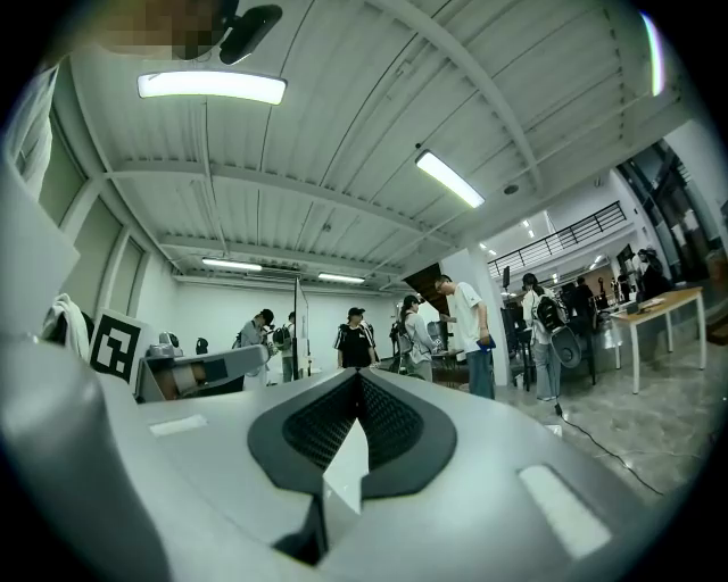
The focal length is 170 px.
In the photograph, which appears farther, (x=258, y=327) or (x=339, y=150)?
(x=258, y=327)

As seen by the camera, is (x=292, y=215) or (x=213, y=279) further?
(x=213, y=279)

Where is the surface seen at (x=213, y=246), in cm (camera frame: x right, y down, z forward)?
(-256.1, -65.5, 233.9)

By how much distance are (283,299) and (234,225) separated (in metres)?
2.35

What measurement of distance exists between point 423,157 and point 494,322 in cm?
260.8

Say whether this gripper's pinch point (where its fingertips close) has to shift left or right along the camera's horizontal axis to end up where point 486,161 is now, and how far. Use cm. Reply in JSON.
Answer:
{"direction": "right", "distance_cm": 148.7}

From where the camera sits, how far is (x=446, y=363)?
9.768 feet

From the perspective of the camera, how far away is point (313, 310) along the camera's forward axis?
4527mm

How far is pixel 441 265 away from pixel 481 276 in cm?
101.6

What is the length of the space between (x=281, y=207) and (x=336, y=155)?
107.4 centimetres

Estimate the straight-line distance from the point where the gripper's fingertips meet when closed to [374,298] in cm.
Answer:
548.4

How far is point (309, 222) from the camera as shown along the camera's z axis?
2.48 meters

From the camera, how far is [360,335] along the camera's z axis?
2.13 metres

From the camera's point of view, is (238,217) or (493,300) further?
(493,300)

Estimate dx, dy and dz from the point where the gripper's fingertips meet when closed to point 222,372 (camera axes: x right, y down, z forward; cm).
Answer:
(-13.3, 3.5, 2.4)

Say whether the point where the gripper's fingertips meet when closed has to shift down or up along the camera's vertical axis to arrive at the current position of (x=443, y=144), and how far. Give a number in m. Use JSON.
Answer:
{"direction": "up", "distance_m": 1.505}

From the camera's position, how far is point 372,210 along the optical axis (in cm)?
218.9

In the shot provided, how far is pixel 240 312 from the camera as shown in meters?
3.58

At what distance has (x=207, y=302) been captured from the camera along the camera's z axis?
10.531 feet

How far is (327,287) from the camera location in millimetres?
4701

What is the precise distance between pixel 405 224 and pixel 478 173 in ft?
4.05

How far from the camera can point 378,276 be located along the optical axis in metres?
4.77

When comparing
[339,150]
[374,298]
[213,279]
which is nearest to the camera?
[339,150]

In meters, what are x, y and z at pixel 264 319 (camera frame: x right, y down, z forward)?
(-1.189, 0.430, 1.874)

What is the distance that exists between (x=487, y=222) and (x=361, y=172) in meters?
2.41

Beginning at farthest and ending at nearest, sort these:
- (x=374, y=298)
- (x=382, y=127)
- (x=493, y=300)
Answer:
(x=374, y=298) > (x=493, y=300) > (x=382, y=127)

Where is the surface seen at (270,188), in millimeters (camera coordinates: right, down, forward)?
(-1003, -1039, 1572)
